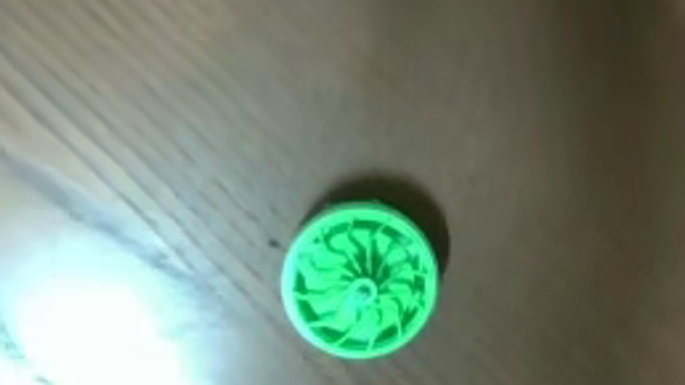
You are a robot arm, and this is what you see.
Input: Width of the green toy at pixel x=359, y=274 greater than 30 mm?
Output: Yes.
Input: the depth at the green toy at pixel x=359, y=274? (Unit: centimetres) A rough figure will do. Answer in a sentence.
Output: The distance from the camera to the green toy at pixel x=359, y=274 is 28 cm.
